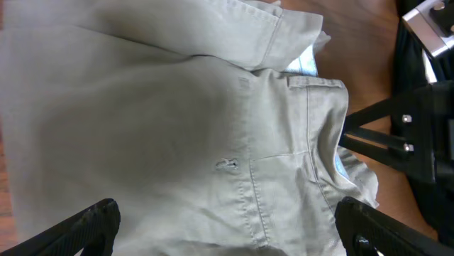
[request] How far must the end effector move forward until its tips are level with the cloth at [158, 119] (cm)? Reply in plain English.
[reply] About 10.1 cm, forward only.
[request] From fingertips to the black garment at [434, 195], what's the distance (cm)? Reply in plain English.
[reply] 39.2 cm, roughly.
[request] How far does the cloth at [158, 119] sit to either side of the jaws (cm)? Reply in plain English.
[reply] Around 5.7 cm to the left.
